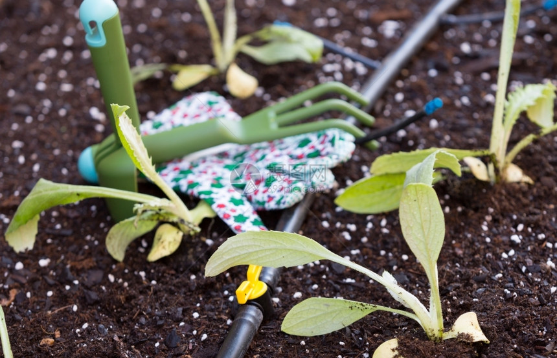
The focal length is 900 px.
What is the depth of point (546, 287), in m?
0.63
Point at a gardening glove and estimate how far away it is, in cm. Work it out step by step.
Pixel: (249, 164)
Opposite edges: (142, 133), (332, 177)
Size in the image = √((332 - 142)² + (177 - 133)²) = 195 px
True size ≈ 15.2 cm
Distance from the camera = focal length × true size / size in the image = 900 × 15.2 / 195 = 70.2 cm
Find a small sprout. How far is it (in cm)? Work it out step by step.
Pixel: (345, 310)
Opposite edges: (207, 275), (438, 256)
Size in the image = √((438 - 207)² + (275 - 256)²) = 232 px
True size ≈ 15.0 cm
Distance from the camera = focal length × true size / size in the image = 900 × 15.0 / 232 = 58.2 cm
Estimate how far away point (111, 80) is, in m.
0.65
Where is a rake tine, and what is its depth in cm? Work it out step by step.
Pixel: (324, 109)
Opposite edges: (276, 118), (370, 115)
Size in the image = √((370 - 276)² + (118 - 115)²) = 94 px
True size ≈ 7.6 cm
Distance from the camera = focal length × true size / size in the image = 900 × 7.6 / 94 = 72.8 cm
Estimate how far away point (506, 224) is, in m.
0.68
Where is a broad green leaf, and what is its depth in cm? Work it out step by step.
Pixel: (295, 257)
Opposite edges: (225, 241), (427, 309)
Size in the image = √((427 - 225)² + (309 - 241)²) = 213 px
True size ≈ 13.7 cm
Distance from the camera = focal length × true size / size in the image = 900 × 13.7 / 213 = 57.9 cm
